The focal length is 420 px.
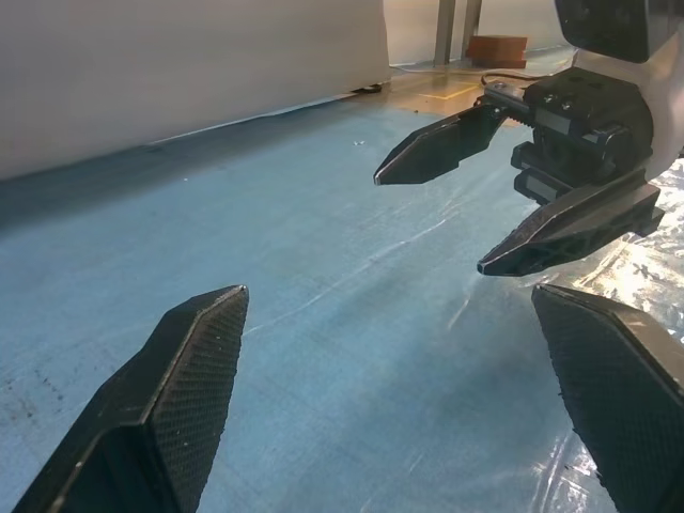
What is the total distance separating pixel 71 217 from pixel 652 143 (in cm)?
41.1

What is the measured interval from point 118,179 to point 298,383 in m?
0.355

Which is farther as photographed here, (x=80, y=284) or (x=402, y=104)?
(x=402, y=104)

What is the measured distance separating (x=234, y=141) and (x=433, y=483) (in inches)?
19.21

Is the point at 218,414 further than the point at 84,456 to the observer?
Yes

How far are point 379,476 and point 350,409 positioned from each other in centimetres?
3.2

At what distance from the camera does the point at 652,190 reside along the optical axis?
0.173m

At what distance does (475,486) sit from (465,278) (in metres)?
0.136

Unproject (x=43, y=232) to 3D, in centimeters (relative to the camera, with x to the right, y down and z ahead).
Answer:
(-24.4, -2.0, 34.0)

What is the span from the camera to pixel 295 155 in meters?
0.488

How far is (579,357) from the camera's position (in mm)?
84

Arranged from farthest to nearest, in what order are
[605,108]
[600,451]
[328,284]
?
[328,284]
[605,108]
[600,451]

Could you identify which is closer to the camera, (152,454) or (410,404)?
(152,454)

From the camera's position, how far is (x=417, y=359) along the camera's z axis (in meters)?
0.206

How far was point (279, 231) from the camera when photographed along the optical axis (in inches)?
12.82

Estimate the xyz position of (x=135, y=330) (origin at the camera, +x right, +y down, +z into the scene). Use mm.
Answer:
(-114, 40, 231)

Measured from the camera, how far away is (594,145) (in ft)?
0.579

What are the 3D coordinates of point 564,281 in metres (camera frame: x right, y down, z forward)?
(0.135, 0.015, 0.259)

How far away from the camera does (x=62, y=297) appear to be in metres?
0.261

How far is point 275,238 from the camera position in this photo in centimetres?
31.5

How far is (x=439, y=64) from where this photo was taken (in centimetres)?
104.4

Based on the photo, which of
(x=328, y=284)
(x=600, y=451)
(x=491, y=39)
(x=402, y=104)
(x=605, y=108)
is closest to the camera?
(x=600, y=451)

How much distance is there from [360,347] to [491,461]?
0.258 ft
